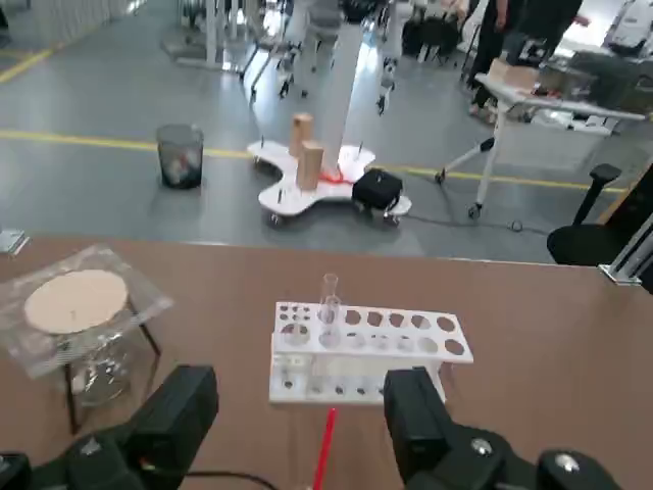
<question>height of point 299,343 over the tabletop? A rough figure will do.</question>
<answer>Measured up from the tabletop, point 299,343 is at 98 millimetres.</answer>
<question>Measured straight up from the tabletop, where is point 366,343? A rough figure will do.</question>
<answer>Relative to the tabletop, the height of point 366,343 is 98 millimetres.</answer>
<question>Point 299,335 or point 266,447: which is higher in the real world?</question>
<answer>Of point 299,335 and point 266,447, point 299,335 is higher.</answer>
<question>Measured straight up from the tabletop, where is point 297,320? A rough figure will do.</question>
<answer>Measured up from the tabletop, point 297,320 is at 91 millimetres.</answer>
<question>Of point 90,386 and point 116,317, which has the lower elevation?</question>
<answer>The one that's lower is point 90,386.</answer>
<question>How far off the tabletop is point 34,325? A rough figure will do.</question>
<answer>Point 34,325 is 129 millimetres above the tabletop.</answer>
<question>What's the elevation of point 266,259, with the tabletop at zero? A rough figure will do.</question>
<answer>Relative to the tabletop, the height of point 266,259 is 0 millimetres.</answer>
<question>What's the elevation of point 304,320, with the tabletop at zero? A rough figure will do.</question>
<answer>Point 304,320 is 93 millimetres above the tabletop.</answer>
